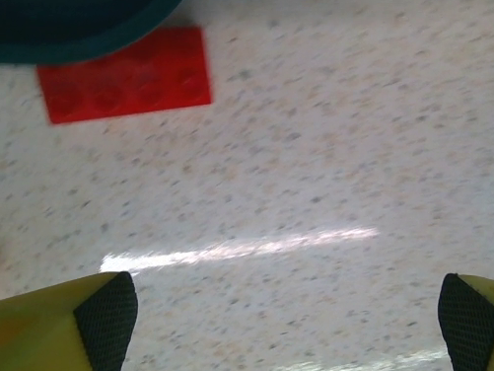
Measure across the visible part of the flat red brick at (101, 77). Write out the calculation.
Actual size ≈ 6.2 cm
Edge pixels: (40, 86), (207, 63)
Size in the image = sqrt((207 - 40)^2 + (86 - 63)^2) = 169 px
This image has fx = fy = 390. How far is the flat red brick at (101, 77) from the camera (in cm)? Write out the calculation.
Depth = focal length * actual size / size in the image = 390 * 6.2 / 169 = 14.3 cm
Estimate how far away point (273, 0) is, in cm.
17.2
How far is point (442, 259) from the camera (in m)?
0.23
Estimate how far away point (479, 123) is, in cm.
21.3
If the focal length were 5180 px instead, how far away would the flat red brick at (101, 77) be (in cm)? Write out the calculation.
Depth = focal length * actual size / size in the image = 5180 * 6.2 / 169 = 190.0 cm
